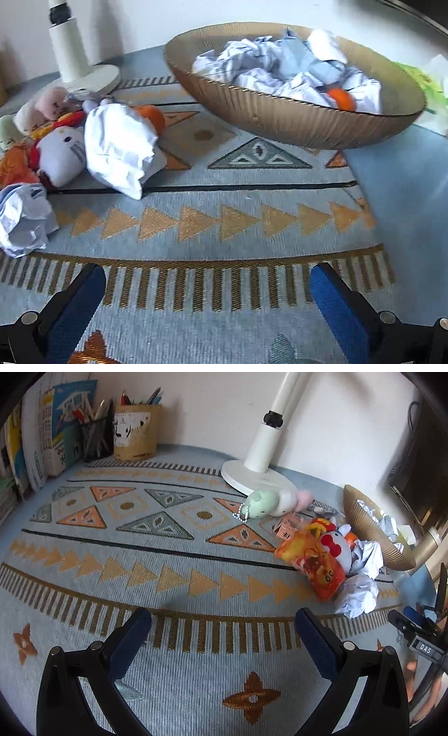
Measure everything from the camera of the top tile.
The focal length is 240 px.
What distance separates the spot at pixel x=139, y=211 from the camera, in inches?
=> 6.2 in
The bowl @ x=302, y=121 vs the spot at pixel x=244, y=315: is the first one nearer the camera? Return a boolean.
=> false
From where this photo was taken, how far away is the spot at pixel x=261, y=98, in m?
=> 0.128 m
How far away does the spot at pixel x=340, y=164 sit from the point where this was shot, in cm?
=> 19.4 cm
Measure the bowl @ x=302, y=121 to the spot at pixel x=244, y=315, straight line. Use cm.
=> 11.2 cm
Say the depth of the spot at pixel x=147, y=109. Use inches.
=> 7.7 in
